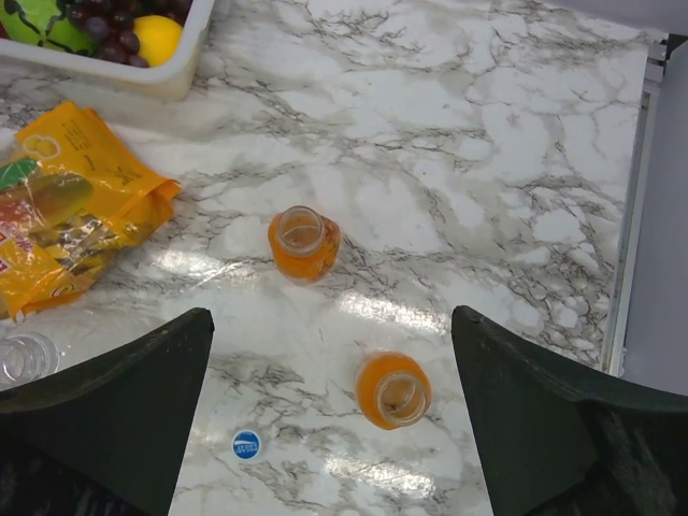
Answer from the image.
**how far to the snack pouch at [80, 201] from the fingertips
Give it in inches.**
Around 13.0 inches to the snack pouch at [80, 201].

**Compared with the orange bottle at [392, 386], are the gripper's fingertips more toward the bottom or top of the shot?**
The gripper's fingertips are closer to the top edge than the orange bottle at [392, 386].

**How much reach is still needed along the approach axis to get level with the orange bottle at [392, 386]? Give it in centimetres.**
Close to 5.6 centimetres.

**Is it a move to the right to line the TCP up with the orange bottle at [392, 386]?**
Yes

